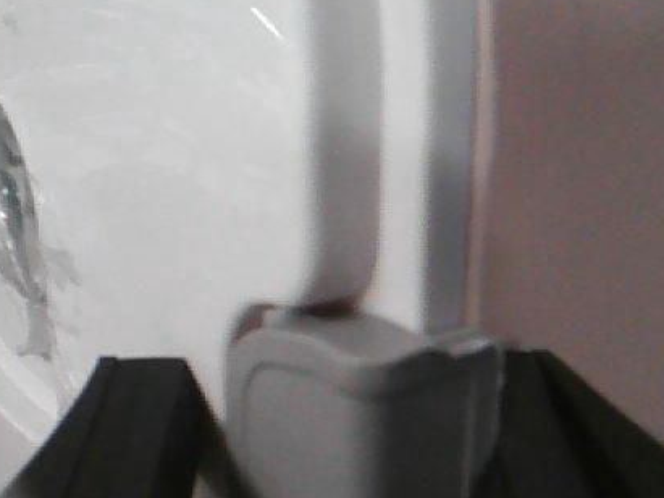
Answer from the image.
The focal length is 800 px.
Question: Could you estimate how far the bin seen at (590, 118) is from the camera?
Answer: 106 mm

Question: Guess how far the spot at pixel (380, 416) is from the lens.
Answer: 85 mm

Question: Roughly how far is the spot at pixel (380, 416) from the bin seen at (590, 118) in the actual scene?
Answer: 50 mm

